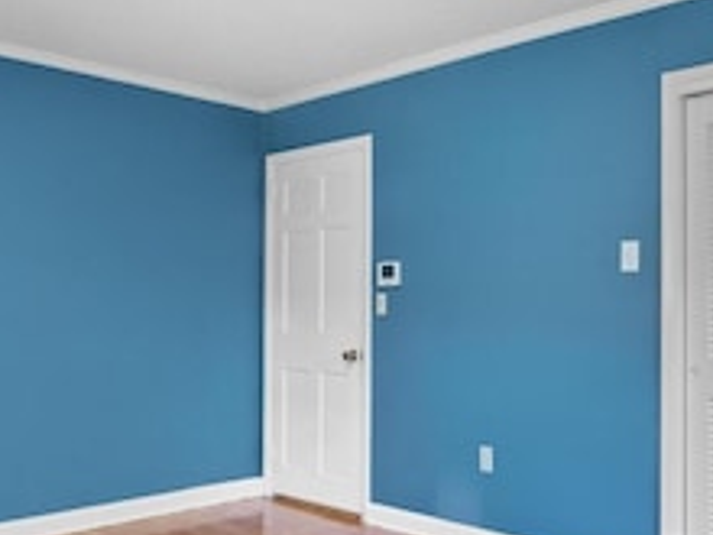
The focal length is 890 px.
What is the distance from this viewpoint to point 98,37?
4.41m

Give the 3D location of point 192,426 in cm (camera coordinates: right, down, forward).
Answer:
(-90, 90, 525)

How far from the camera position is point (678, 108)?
3.44 meters

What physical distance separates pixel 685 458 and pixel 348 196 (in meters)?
2.40

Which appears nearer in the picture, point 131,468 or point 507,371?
point 507,371

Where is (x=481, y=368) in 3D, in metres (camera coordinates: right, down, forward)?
(0.62, 0.48, 4.26)

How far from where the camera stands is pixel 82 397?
486 centimetres

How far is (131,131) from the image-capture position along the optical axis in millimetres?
5072

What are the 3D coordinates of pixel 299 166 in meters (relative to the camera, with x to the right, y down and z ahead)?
(-0.31, -0.60, 5.35)

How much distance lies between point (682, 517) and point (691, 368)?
59 centimetres

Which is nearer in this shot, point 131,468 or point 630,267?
point 630,267

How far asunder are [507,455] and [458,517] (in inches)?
17.8

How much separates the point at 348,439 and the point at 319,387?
37 centimetres

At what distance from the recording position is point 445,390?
14.6 feet

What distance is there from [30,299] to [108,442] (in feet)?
2.83

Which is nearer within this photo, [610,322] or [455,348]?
[610,322]

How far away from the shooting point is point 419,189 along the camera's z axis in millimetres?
4597

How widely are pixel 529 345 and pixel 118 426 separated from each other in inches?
91.0

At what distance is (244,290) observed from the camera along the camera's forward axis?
5509 millimetres

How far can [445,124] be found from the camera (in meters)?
4.46

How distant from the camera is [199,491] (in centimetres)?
526
